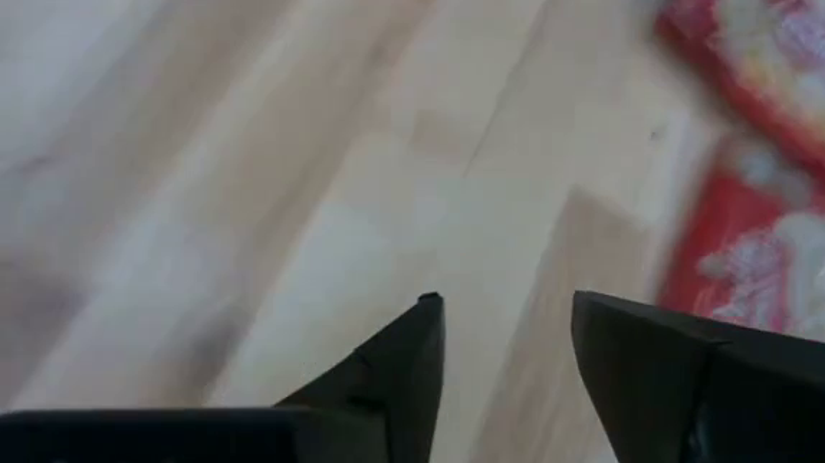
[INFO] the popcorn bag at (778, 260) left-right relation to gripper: right
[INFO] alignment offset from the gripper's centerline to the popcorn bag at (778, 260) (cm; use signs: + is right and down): [15.3, 4.0]
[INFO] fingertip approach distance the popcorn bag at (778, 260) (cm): 12.5
